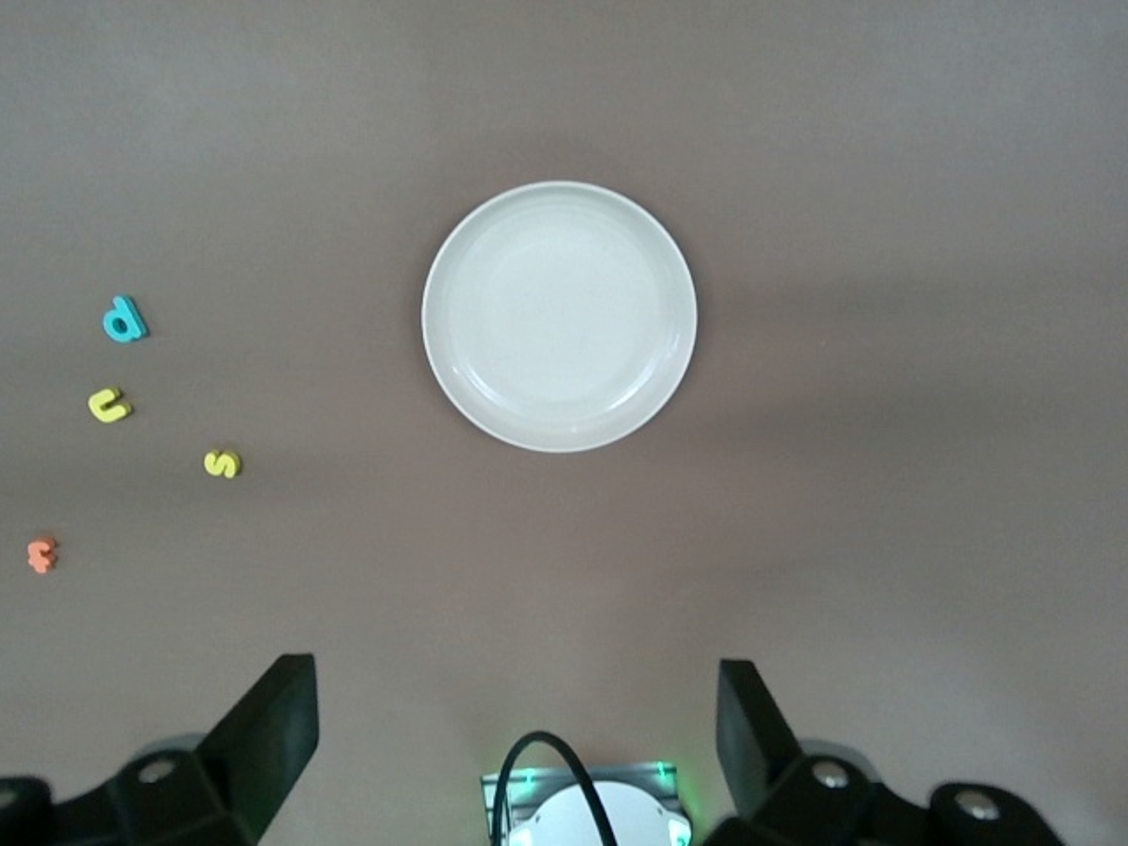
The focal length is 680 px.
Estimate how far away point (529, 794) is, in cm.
69.5
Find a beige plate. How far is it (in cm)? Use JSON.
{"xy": [557, 316], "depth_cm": 51.1}
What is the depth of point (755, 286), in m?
0.508
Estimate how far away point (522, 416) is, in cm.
53.5
